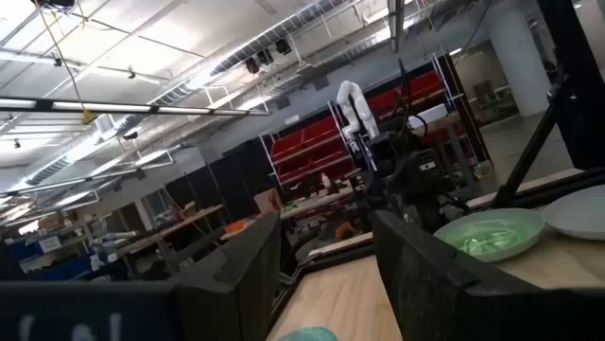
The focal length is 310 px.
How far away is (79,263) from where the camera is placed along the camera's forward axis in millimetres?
3070

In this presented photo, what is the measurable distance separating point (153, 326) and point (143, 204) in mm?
5203

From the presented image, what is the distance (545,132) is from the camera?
63.7 centimetres

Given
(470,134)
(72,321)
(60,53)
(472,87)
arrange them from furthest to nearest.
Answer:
(472,87)
(470,134)
(60,53)
(72,321)

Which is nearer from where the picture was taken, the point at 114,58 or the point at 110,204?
the point at 114,58

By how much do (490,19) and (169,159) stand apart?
528.0cm

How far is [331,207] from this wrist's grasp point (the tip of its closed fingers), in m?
3.230

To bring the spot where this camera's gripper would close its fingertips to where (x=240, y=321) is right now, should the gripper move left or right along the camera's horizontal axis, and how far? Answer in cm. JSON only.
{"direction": "left", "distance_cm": 2.2}

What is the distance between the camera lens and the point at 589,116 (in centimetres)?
62.4

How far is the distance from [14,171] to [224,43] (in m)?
3.852

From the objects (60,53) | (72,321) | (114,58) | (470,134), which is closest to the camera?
(72,321)

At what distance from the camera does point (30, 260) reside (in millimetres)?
3287

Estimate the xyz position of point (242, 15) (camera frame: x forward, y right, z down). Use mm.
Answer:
(3456, -706, -1784)

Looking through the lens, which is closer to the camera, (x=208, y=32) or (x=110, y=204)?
(x=208, y=32)

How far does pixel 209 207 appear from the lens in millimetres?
4354

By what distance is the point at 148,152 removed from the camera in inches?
194.58

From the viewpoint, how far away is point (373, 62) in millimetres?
4747

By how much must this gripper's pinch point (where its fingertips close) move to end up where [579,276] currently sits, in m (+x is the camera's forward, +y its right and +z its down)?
(0.295, 0.358, 0.118)

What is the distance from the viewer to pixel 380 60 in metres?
4.724

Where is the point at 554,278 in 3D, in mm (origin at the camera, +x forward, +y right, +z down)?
(421, 347, 146)

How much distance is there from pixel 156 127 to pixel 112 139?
0.680 metres

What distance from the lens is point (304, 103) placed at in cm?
495.0

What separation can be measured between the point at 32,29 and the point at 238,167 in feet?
8.439

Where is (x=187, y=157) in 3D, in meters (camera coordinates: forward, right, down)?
(4.927, -1.887, -0.247)

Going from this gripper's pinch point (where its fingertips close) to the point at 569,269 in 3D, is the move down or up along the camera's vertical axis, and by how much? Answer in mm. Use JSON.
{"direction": "down", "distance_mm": 116}

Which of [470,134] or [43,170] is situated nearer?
[470,134]

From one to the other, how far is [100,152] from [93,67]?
7.009 ft
